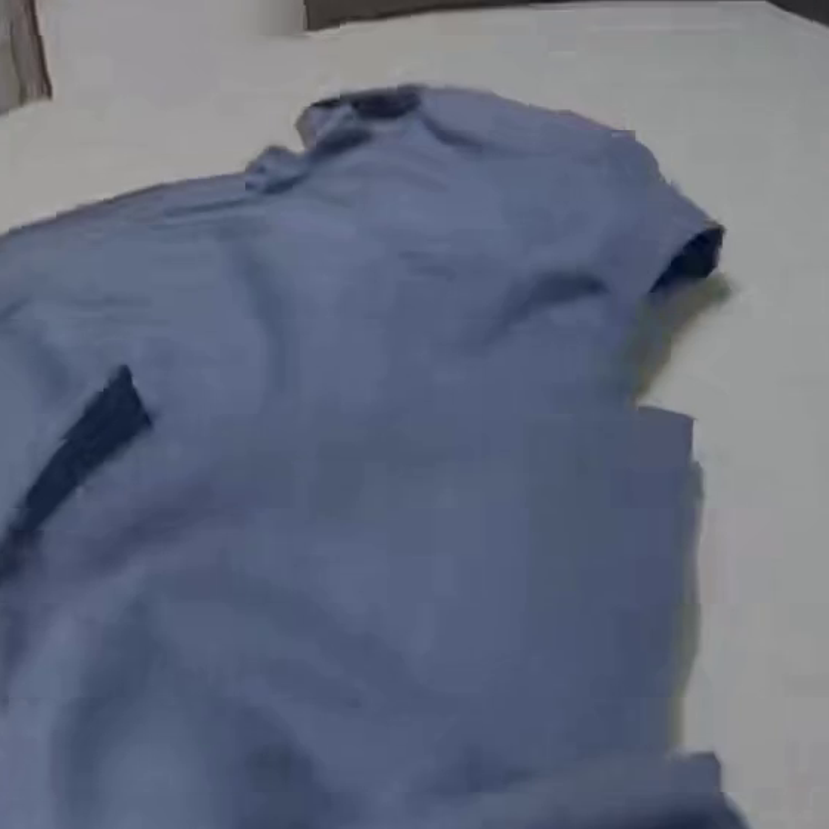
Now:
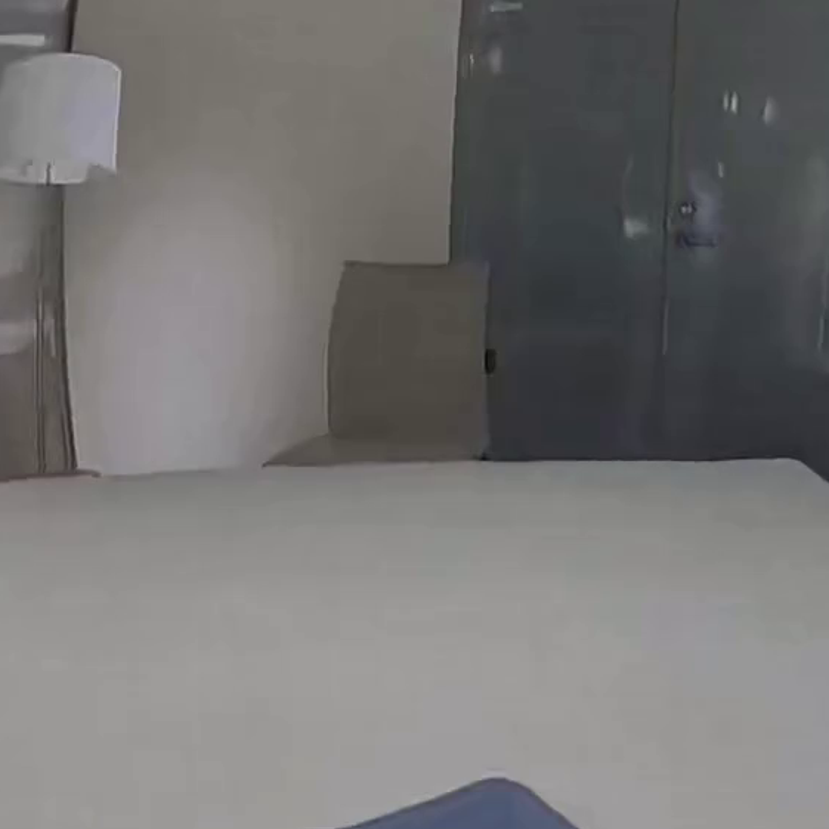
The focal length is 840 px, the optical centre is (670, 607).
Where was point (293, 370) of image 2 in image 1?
[272, 0]
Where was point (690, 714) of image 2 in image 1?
[593, 99]
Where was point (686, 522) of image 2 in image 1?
[636, 28]
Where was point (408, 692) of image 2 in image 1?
hidden
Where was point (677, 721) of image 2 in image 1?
[580, 102]
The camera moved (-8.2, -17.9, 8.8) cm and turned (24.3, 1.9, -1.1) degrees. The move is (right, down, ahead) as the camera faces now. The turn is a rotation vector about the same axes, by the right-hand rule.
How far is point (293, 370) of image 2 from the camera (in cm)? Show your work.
In image 1: (272, 0)
Lens distortion: too large to triangulate
Depth by eye ≈ 252.5 cm
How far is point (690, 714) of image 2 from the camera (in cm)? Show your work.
In image 1: (593, 99)
Lens distortion: too large to triangulate
Depth by eye ≈ 52.9 cm
